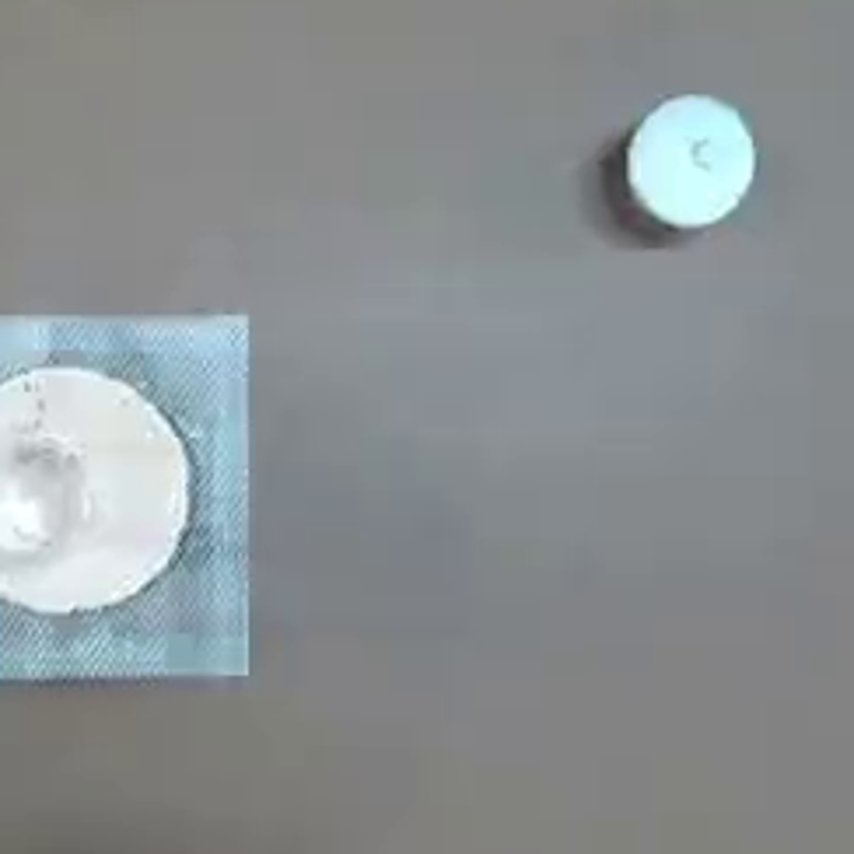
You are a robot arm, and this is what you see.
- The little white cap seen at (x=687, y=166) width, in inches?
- 2.0 in
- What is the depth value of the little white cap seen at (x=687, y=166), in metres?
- 0.550 m
